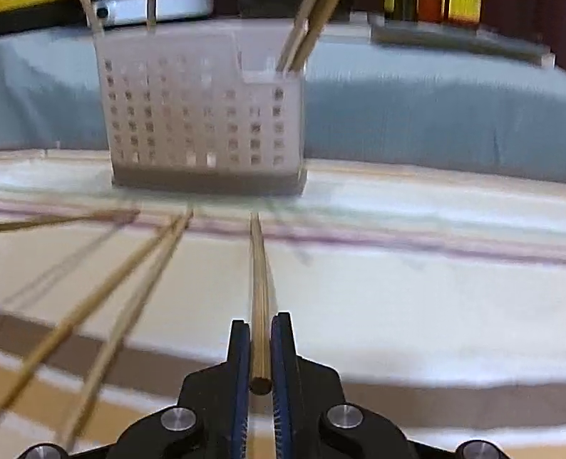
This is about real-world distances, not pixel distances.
Operator: For the log: distance between the spot at (x=76, y=252) and the spot at (x=289, y=3)?
Robot: approximately 0.567 m
Operator: How far away does the white perforated utensil basket seen at (x=202, y=116) sit from the point where this was shot? It may not be in the frame, in which case answer 'n/a'.
Robot: approximately 0.353 m
